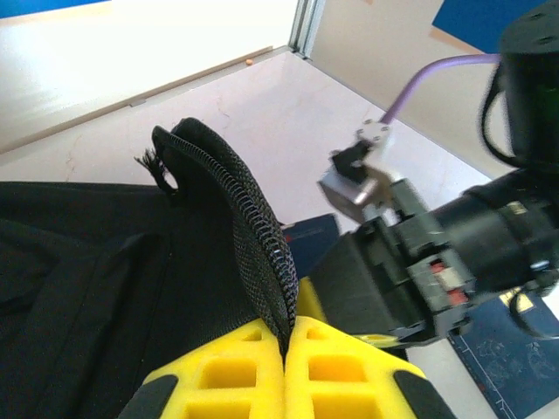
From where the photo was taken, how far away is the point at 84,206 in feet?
0.998

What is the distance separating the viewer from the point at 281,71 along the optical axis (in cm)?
62.9

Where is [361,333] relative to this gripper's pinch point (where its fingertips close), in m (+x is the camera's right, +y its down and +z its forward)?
(0.038, 0.027, 0.074)

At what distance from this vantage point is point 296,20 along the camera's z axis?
69.2cm

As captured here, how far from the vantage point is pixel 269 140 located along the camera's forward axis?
1.642 feet

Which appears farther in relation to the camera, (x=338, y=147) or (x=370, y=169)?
(x=338, y=147)

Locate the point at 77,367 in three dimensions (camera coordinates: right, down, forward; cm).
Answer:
(-14.3, 11.3, 24.0)

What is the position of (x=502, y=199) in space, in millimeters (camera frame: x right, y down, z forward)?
(112, -4, 172)

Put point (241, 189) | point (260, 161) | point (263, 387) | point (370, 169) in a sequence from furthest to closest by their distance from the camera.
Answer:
point (260, 161)
point (370, 169)
point (241, 189)
point (263, 387)

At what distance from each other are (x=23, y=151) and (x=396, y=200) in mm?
438

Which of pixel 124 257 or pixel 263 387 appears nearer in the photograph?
pixel 263 387

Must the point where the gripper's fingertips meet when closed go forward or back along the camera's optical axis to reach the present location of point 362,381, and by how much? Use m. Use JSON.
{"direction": "back", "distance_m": 0.026}

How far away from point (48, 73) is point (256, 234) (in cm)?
43.1

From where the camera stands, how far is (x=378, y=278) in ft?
0.580

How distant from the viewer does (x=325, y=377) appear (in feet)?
0.237

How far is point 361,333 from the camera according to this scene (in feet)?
0.549

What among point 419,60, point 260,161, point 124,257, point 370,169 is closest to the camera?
point 370,169

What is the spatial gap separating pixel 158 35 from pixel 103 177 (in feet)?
0.718

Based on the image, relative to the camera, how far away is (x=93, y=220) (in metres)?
0.305

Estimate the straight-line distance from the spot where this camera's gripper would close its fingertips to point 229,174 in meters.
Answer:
0.048

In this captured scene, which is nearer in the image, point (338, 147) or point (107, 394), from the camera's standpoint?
point (107, 394)

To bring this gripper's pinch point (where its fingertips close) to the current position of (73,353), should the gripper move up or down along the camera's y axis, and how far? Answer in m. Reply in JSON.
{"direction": "down", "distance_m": 0.070}

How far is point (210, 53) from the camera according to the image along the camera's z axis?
568mm

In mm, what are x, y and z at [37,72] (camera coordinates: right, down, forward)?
(-273, -152, 382)

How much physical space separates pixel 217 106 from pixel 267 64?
0.170m

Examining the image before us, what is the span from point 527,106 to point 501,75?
0.060 ft

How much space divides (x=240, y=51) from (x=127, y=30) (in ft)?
0.770
